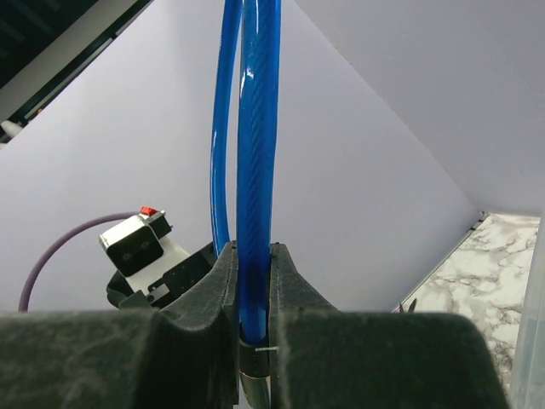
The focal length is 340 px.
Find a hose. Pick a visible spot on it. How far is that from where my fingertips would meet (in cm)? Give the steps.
Where the fingertips would meet: pixel (262, 250), depth ≈ 14.9 cm
Hose: pixel (260, 60), depth ≈ 10.1 cm
Forward = object depth - fingertip depth = 10.1 - 14.9 = -4.8 cm
Right of the fingertips ≈ 0.1 cm
Down from the fingertips ≈ -6.4 cm
Distance = √(forward² + right² + down²) = √((-4.8)² + 0.1² + (-6.4)²) = 8.0 cm
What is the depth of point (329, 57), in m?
0.81
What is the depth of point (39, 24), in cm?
225.9
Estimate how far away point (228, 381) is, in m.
0.08
